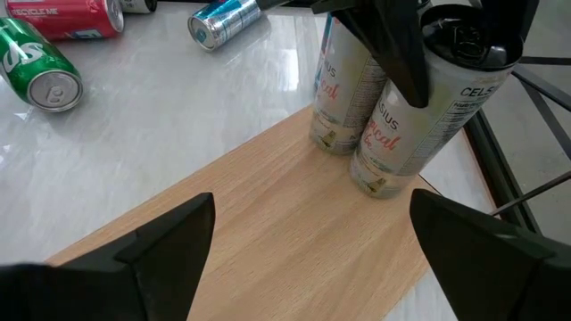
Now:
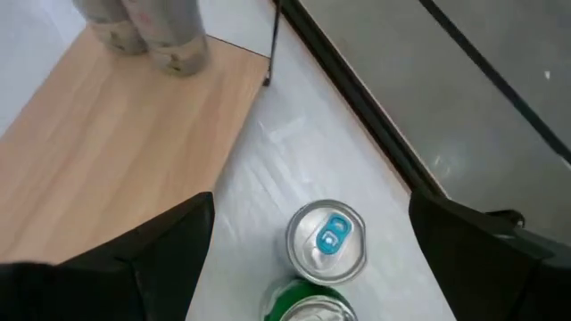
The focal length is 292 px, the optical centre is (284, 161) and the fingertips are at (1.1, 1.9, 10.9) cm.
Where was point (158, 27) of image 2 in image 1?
[395, 156]
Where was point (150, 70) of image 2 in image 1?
[341, 174]
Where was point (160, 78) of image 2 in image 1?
[348, 185]
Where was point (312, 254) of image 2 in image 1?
out of view
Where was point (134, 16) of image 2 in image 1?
[377, 135]
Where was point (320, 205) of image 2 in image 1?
out of view
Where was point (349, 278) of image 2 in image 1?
out of view
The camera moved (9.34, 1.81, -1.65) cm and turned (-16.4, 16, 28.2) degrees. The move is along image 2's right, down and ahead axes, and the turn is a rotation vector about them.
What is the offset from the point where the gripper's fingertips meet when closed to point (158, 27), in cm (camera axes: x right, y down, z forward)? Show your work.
Same point in image 1: (395, 156)
Lens distortion: small
Corrected for the turn = (395, 156) rotated by (16.4, -16, -28.2) degrees = (280, 42)
Shift in x = 280 − 158 = 122 px
Pixels from centre = 280 − 284 = -4 px
Depth = (focal length × move right − pixels from centre × move ahead) / shift = (292 × 9.34 − (-4) × (-1.65)) / 122 = (2727.28 − 6.6) / 122 = 2720.68 / 122 = 22.3 cm
Right of the camera ≈ -9.7 cm
Down from the camera ≈ -10.4 cm
Offset = (right, down, depth) − fingertips = (-9.7, -10.4, 22.3) − (1.1, 1.9, 10.9) = (-10.8, -12.3, 11.4) cm
Would closing now pinch that exact spot? no
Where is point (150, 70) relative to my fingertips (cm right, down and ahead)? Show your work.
Same point in image 1: (341, 174)
Lens distortion: small
Corrected for the turn = (341, 174) rotated by (16.4, -16, -28.2) degrees = (240, 83)
Shift in x = 240 − 150 = 90 px
Pixels from centre = 240 − 284 = -44 px
Depth = (focal length × move right − pixels from centre × move ahead) / shift = (292 × 9.34 − (-44) × (-1.65)) / 90 = (2727.28 − 72.6) / 90 = 2654.68 / 90 = 29.5 cm
Right of the camera = (x − centre x) × depth / focal length = (150 − 284) × 29.5 / 292 = -13.5 cm
Down from the camera = (y − centre y) × depth / focal length = (70 − 161) × 29.5 / 292 = -9.2 cm
Offset = (right, down, depth) − fingertips = (-13.5, -9.2, 29.5) − (1.1, 1.9, 10.9) = (-14.6, -11.1, 18.6) cm
Would closing now pinch that exact spot? no
